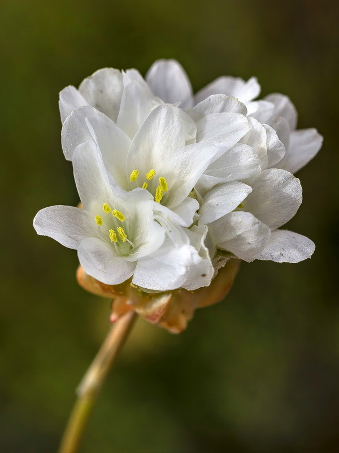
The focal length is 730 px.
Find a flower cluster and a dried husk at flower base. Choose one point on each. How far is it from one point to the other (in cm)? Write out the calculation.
Flower cluster: pixel (178, 178), depth ≈ 5.2 cm
Dried husk at flower base: pixel (162, 302), depth ≈ 5.7 cm
Difference across the image ≈ 0.9 cm
Depth difference = 5.7 − 5.2 = 0.5 cm
Straight-line distance = √(difference across the image² + depth difference²) = √(0.9² + 0.5²) = 1.0 cm
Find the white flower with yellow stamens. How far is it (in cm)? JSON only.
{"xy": [125, 232], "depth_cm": 5.4}
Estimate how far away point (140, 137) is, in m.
0.053
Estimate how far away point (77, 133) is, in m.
0.052
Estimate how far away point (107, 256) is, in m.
0.052
